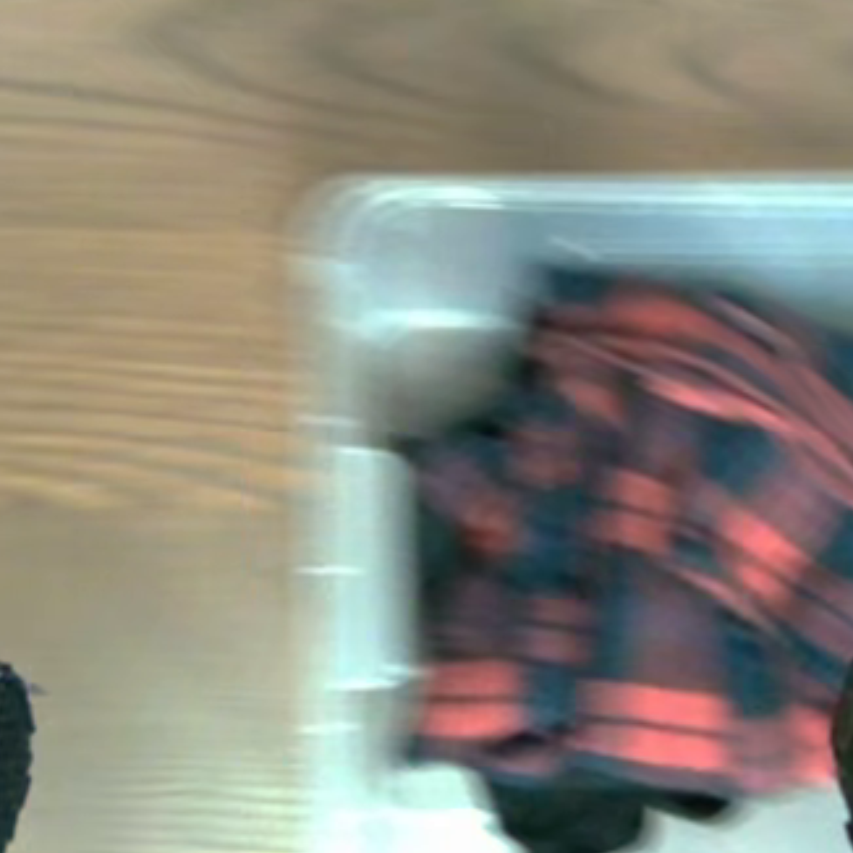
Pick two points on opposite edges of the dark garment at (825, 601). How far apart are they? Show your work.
True span ≈ 17.1 cm
Edges: (821, 778), (833, 336)
Apparent span = √((833 - 821)² + (778 - 336)²) = 442 px
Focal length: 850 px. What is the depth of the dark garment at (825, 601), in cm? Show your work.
Depth = focal length · true span / apparent span = 850 · 17.1 / 442 = 32.9 cm
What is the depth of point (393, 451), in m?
0.420
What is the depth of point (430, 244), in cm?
34.6
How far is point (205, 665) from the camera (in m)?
0.410
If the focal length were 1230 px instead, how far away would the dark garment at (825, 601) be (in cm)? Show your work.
Depth = focal length · true span / apparent span = 1230 · 17.1 / 442 = 47.6 cm
